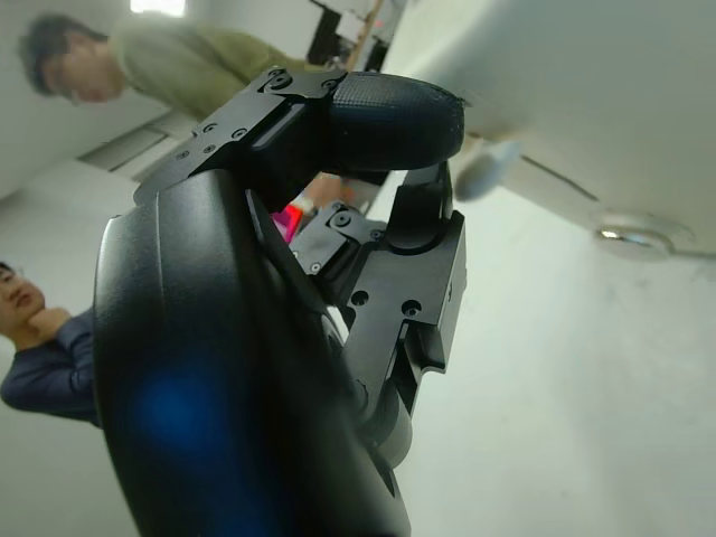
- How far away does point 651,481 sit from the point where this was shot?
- 13.9 centimetres.
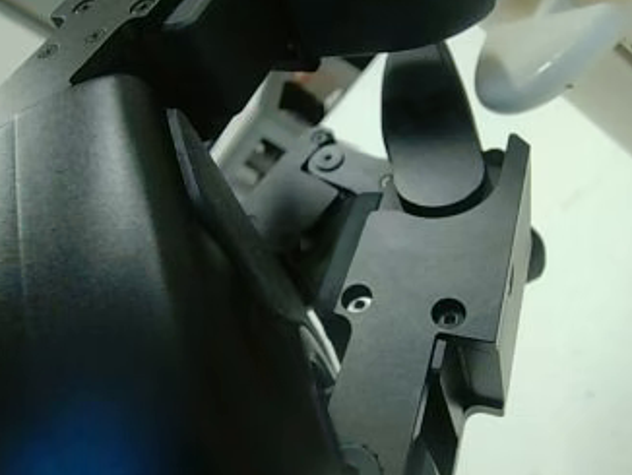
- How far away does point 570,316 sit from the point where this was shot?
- 23.2 centimetres.
